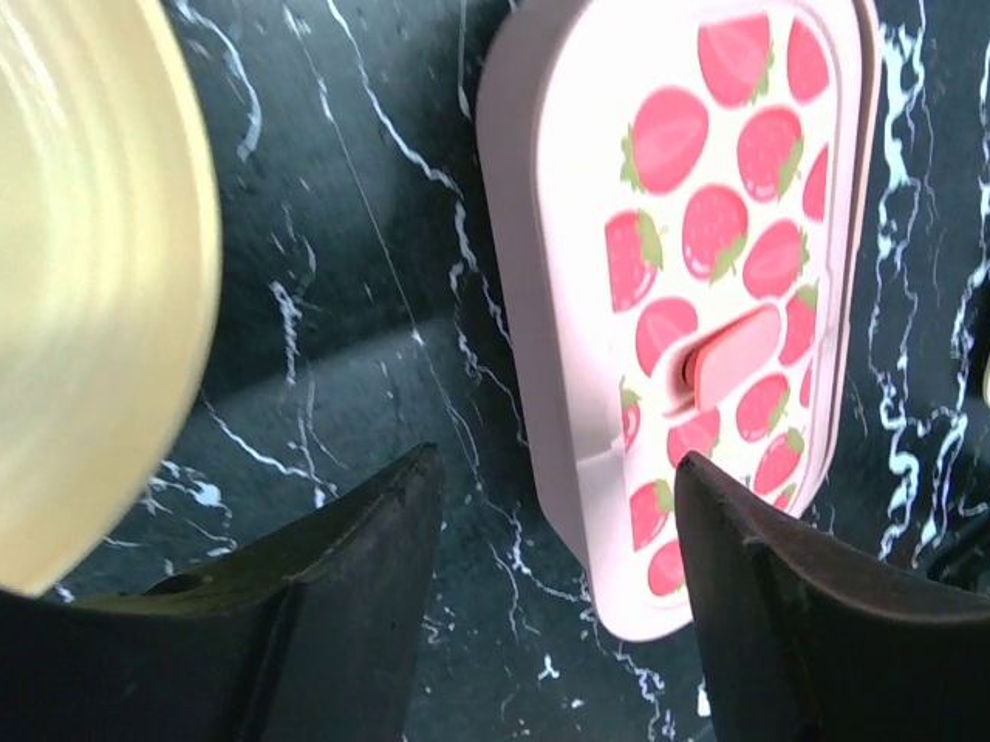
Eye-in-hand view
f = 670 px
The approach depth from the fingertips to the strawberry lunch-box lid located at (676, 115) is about 4.6 cm.
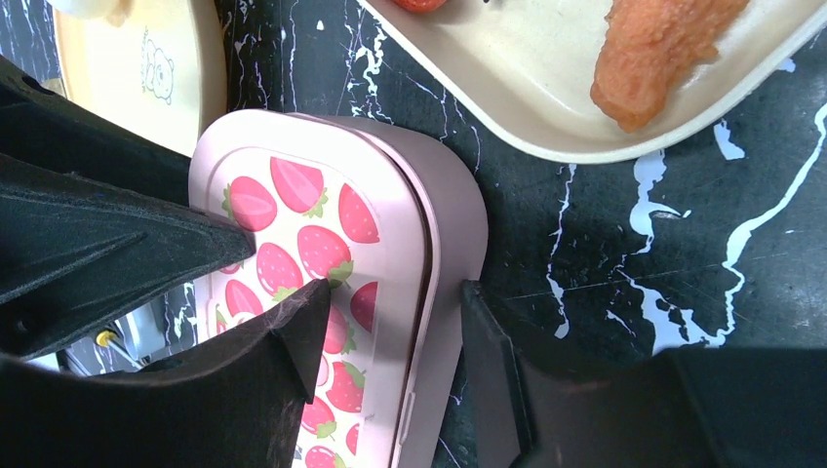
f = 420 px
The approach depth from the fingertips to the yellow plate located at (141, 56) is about 19.8 cm.
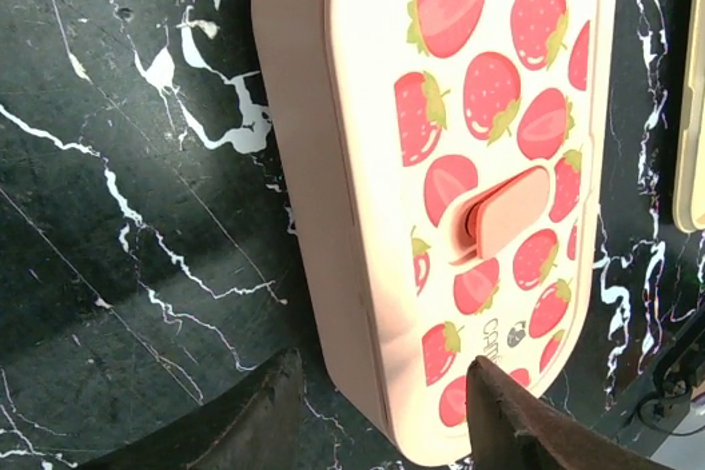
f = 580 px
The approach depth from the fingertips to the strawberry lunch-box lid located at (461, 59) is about 4.9 cm.
